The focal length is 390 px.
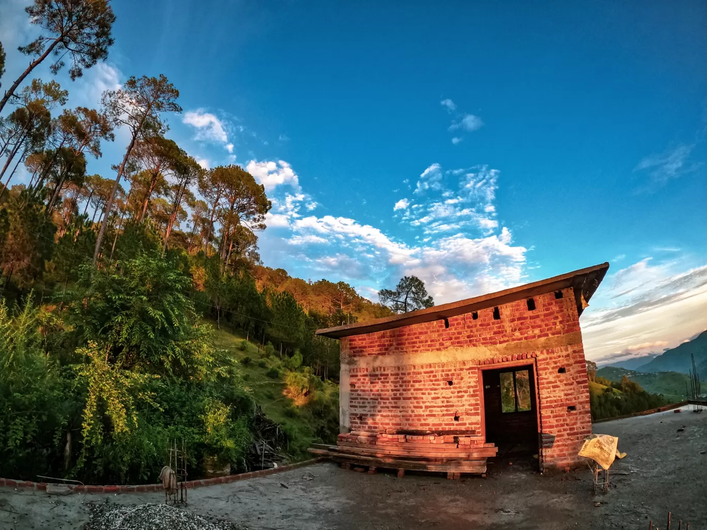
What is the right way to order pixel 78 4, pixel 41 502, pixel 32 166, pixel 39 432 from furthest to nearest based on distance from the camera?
pixel 32 166 → pixel 78 4 → pixel 39 432 → pixel 41 502

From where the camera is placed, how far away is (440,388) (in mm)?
9266

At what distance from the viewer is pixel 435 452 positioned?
8.63 meters

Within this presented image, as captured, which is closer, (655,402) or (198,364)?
(198,364)

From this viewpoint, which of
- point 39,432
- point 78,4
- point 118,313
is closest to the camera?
point 39,432

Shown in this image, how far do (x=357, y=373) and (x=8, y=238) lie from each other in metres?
20.4

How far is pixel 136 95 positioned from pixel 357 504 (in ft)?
78.2

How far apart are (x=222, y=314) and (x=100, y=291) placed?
74.8 feet

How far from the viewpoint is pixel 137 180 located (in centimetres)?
3331

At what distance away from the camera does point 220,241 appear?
39.2m

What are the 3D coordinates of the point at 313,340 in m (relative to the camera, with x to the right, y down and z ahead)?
(-3.10, 5.94, 30.28)

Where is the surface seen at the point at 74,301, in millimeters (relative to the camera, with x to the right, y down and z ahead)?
(-6570, 869, 9078)

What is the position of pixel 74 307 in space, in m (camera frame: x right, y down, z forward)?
(-6.43, 0.98, 8.89)

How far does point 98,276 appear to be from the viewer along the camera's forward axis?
9.05 m

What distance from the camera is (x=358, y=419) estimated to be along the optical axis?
10453mm

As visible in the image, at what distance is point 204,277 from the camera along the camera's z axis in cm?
2952

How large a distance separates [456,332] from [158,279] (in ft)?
24.4

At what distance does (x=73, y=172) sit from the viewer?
28.3 m

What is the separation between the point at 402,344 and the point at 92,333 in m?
7.32

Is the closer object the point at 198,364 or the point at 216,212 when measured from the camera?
the point at 198,364

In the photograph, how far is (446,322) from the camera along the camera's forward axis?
958cm

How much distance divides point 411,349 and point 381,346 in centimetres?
90

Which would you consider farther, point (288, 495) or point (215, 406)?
point (215, 406)
